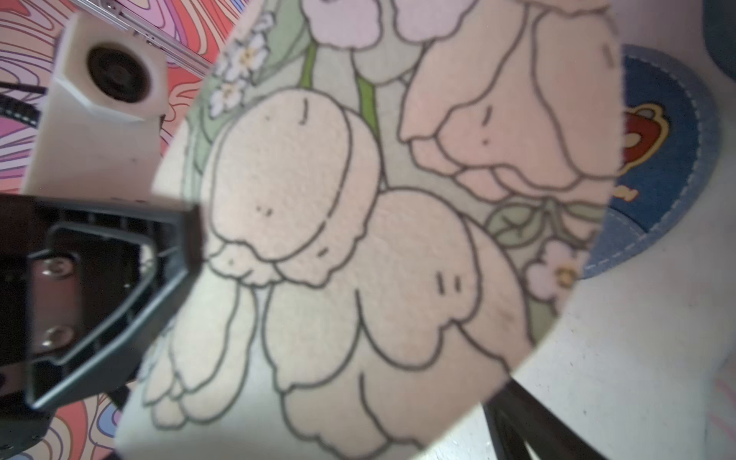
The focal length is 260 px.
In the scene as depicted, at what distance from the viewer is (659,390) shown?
0.131 meters

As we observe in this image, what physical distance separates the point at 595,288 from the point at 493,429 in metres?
0.131

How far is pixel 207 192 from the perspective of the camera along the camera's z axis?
2.68 inches

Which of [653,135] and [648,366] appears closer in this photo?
[648,366]

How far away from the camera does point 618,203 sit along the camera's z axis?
6.40 inches

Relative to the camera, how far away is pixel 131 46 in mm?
126

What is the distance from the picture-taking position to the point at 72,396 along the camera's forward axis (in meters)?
0.093

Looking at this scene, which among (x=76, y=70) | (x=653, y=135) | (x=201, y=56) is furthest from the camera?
(x=201, y=56)

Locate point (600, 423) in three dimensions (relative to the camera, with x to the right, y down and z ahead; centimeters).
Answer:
(13.5, 10.0, 14.2)

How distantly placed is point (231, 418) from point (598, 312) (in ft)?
0.656

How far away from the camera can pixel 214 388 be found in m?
0.068

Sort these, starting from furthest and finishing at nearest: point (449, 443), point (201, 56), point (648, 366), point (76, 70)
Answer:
point (201, 56), point (449, 443), point (648, 366), point (76, 70)

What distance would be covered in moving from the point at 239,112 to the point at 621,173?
0.737ft

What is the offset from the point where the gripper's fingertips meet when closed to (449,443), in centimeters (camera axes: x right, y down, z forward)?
(7.0, 10.1, 10.0)

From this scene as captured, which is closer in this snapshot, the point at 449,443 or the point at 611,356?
the point at 611,356

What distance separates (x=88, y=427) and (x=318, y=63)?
838mm

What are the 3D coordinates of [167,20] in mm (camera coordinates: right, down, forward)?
(-424, -438, 580)

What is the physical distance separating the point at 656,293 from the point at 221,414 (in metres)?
0.213

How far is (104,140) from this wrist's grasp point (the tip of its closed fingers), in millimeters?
152

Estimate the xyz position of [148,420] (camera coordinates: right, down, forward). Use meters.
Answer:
(-0.058, 0.050, 0.072)

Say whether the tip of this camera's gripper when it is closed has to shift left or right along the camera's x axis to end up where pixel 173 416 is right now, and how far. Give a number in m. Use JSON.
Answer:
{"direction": "left", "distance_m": 0.051}

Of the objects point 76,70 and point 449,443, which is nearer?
point 76,70

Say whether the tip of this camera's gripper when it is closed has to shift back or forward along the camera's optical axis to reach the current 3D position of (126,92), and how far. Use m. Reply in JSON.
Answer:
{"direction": "forward", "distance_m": 0.030}

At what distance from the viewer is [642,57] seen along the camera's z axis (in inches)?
6.91

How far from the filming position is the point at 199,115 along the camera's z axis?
0.074 m

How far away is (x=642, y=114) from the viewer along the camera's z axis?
0.167m

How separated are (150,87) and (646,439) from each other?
0.302m
